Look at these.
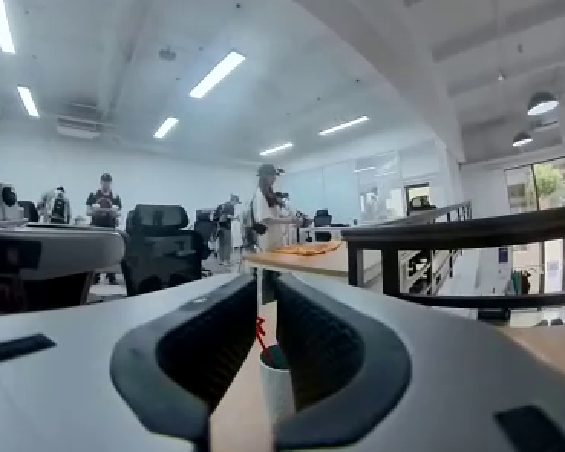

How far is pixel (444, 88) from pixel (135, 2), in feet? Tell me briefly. Straight-line distance, pixel (444, 88) to pixel (135, 2): 20.4 ft.
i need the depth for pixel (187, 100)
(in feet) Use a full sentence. Seen from the camera, pixel (187, 100) lies at a depth of 14.6 ft.
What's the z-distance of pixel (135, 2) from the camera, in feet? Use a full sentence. The camera is separated from pixel (135, 2) by 5.3 ft.
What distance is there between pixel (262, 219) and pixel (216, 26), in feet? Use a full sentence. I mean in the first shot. Pixel (216, 26) lies at a distance from pixel (262, 219) of about 9.6 ft.
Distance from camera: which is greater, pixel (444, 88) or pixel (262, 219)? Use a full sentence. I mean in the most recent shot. Depth comparison of pixel (444, 88) and pixel (262, 219): the farther is pixel (444, 88).
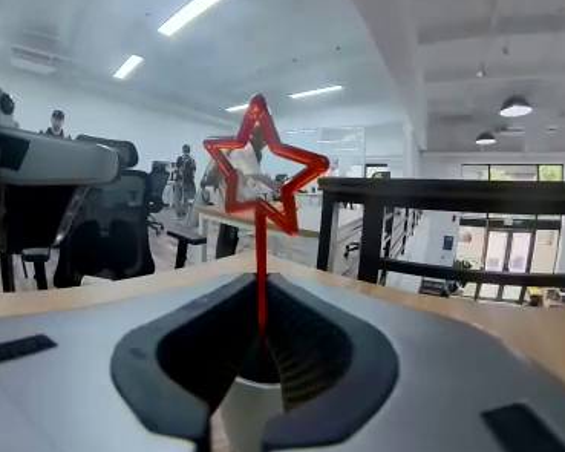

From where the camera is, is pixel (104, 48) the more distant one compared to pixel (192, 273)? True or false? true
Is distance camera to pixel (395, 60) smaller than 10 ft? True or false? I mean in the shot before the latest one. true
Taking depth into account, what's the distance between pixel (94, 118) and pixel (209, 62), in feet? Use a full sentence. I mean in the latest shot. The distance from pixel (94, 118) to pixel (209, 62) is 10.2 ft.
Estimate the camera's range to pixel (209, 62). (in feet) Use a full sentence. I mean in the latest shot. Along the camera's viewing axis, pixel (209, 62) is 14.3 ft out.
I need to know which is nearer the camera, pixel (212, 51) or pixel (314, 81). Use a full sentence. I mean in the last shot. Of pixel (212, 51) and pixel (314, 81), the one in front from the camera's view is pixel (212, 51).
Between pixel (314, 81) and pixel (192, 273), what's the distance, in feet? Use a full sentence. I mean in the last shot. Measured in 3D, the distance from pixel (314, 81) to pixel (192, 273) is 20.8 ft.
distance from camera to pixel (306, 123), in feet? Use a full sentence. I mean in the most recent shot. Relative to the camera, pixel (306, 123) sits at a depth of 19.1 ft.
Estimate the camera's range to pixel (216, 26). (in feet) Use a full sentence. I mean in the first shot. Relative to the camera, pixel (216, 26) sits at a depth of 8.1 ft.
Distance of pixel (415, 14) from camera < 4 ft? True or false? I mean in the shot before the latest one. false
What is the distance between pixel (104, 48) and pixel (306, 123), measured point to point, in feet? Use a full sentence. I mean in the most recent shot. Taking depth into account, pixel (104, 48) and pixel (306, 123) are 17.7 ft apart.
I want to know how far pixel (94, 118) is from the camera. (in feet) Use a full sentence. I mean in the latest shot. The range from the camera to pixel (94, 118) is 13.1 ft.
